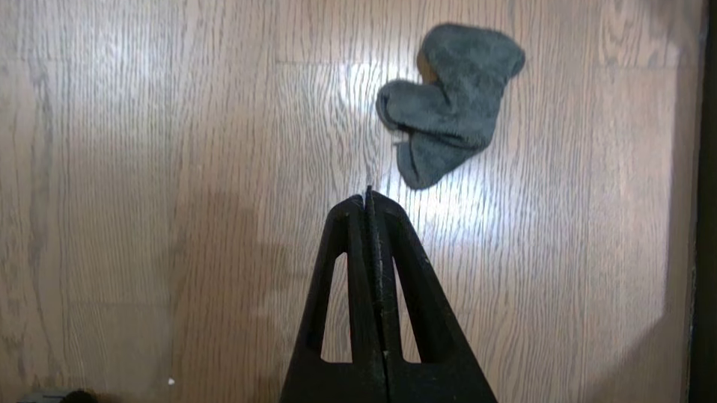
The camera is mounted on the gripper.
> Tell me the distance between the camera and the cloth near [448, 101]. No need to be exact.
55 cm
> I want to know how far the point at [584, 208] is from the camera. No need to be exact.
60 cm
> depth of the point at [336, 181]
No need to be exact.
58 cm
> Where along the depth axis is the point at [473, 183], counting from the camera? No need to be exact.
59 cm
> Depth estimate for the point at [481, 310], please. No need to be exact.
59 cm
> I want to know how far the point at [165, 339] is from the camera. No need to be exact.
57 cm
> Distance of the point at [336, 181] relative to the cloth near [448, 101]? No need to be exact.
16 cm
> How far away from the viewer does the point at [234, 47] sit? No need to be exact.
58 cm
